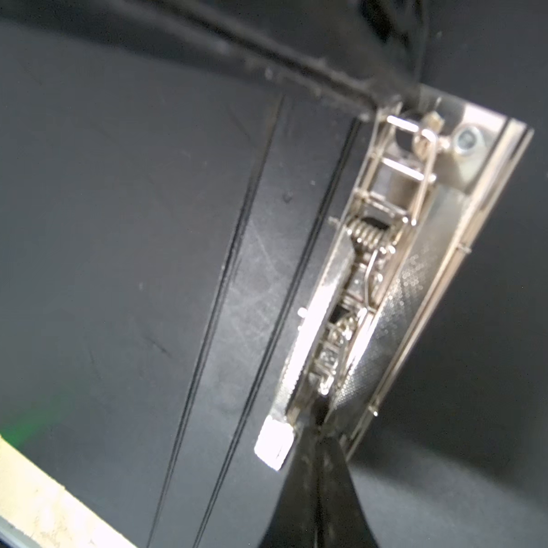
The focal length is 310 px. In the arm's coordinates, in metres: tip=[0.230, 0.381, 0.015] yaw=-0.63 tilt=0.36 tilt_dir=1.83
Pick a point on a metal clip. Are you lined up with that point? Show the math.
Metal clip: at (440, 160)
Spot straight below the gripper: (324, 422)
Offset right in the picture ≈ 0.030 m
Offset up in the picture ≈ 0.078 m
Picture right, in the arm's axes = (cos(yaw), sin(yaw)) = (cos(-0.63), sin(-0.63)) = (0.808, -0.589)
Picture up, in the arm's axes = (-sin(yaw), cos(yaw)) = (0.589, 0.808)
Move = offset right × picture right + offset up × picture up = 0.030 × (0.808, -0.589) + 0.078 × (0.589, 0.808) = (0.070, 0.045) m
Goal = tip + move = (0.230, 0.381) + (0.070, 0.045) = (0.300, 0.426) m
Distance to move = √(0.070² + 0.045²) = 0.083 m
Lined up (within 0.02 m)? 0.083 ≥ 0.02, so no
